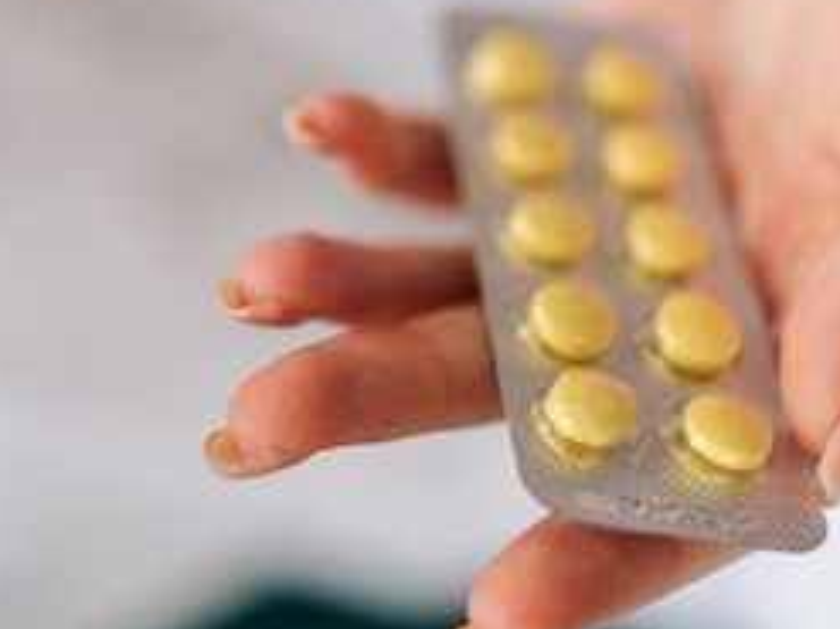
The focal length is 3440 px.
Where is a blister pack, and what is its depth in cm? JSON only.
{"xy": [617, 290], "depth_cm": 51.0}
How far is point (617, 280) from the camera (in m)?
0.51
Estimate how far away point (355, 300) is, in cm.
48.8
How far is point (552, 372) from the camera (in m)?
0.48
